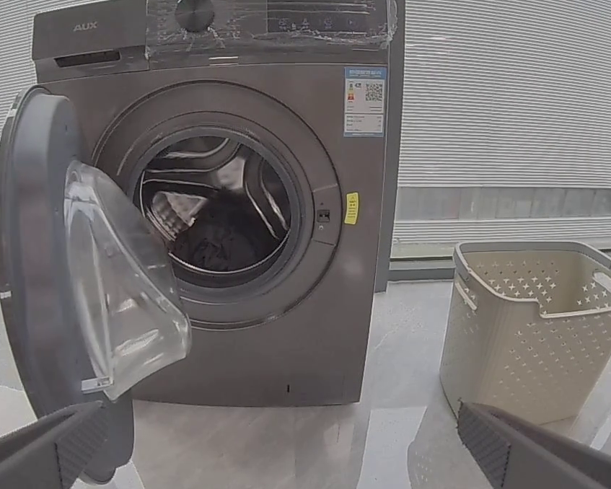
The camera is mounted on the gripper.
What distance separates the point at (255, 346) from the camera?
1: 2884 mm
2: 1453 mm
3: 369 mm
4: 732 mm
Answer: 4
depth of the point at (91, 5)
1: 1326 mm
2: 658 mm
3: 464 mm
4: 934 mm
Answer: 3
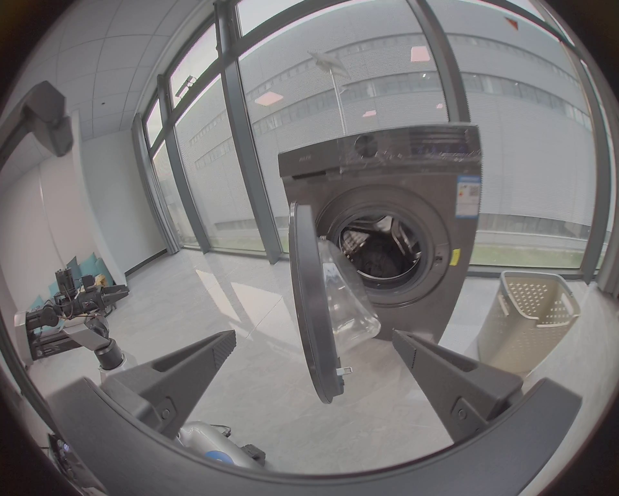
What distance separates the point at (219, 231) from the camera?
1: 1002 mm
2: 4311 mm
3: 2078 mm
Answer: 3
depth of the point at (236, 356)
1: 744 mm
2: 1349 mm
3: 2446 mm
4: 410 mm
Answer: 1
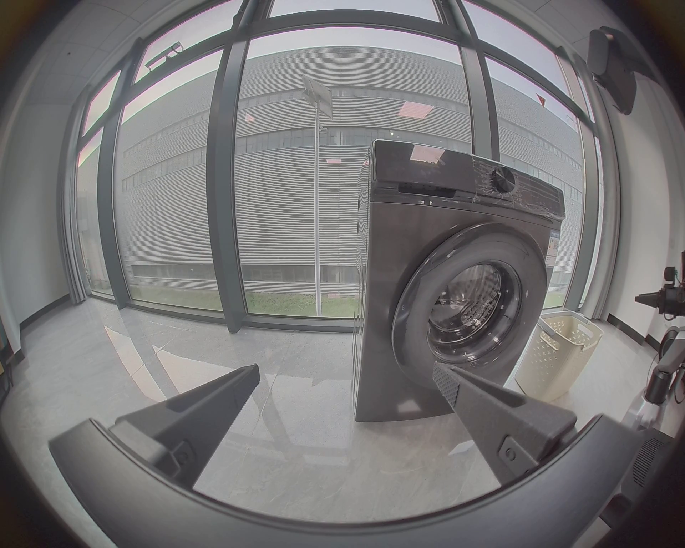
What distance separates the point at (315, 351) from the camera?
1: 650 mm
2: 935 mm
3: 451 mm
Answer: 2
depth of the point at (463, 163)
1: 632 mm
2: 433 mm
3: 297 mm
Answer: 3
